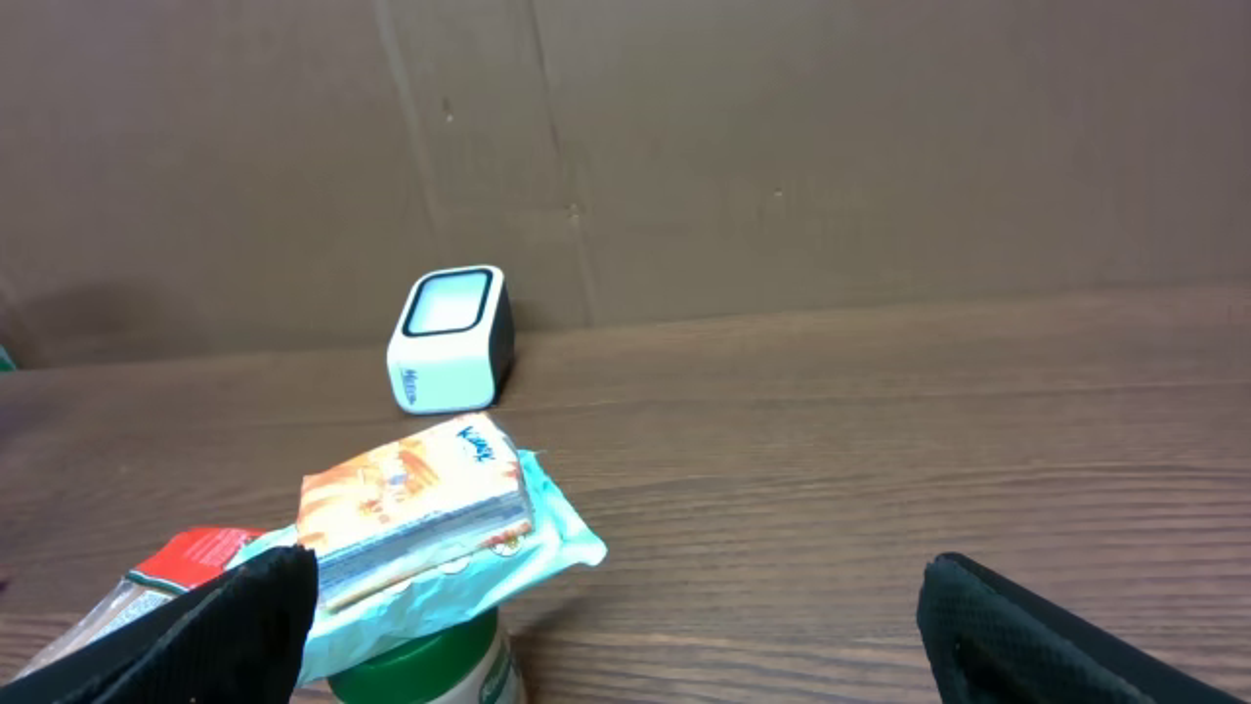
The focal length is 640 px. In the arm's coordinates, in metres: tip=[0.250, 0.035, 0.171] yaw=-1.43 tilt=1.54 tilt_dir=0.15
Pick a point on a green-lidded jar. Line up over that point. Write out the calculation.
Green-lidded jar: pixel (450, 667)
Going straight down, the gripper lands: below the image
Error right in the image ≈ -0.078 m
Error up in the image ≈ 0.078 m
Image right, in the arm's axes = (cos(yaw), sin(yaw)) = (cos(-1.43), sin(-1.43)) = (0.140, -0.990)
Image up, in the arm's axes = (-sin(yaw), cos(yaw)) = (0.990, 0.140)
Move = error right * image right + error up * image up = -0.078 * (0.140, -0.990) + 0.078 * (0.990, 0.140) = (0.066, 0.088) m
New position = tip + move = (0.250, 0.035) + (0.066, 0.088) = (0.316, 0.123) m
Length of the move = sqrt(0.066^2 + 0.088^2) = 0.110 m
Lined up already (within 0.02 m)? 0.110 >= 0.02, so no
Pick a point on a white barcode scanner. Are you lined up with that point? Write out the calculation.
White barcode scanner: pixel (450, 351)
Going straight down, the gripper lands: below the image
Error right in the image ≈ -0.163 m
Error up in the image ≈ 0.384 m
Image right, in the arm's axes = (cos(yaw), sin(yaw)) = (cos(-1.43), sin(-1.43)) = (0.140, -0.990)
Image up, in the arm's axes = (-sin(yaw), cos(yaw)) = (0.990, 0.140)
Move = error right * image right + error up * image up = -0.163 * (0.140, -0.990) + 0.384 * (0.990, 0.140) = (0.357, 0.215) m
New position = tip + move = (0.250, 0.035) + (0.357, 0.215) = (0.607, 0.250) m
Length of the move = sqrt(0.357^2 + 0.215^2) = 0.417 m
Lined up (within 0.02 m)? 0.417 >= 0.02, so no
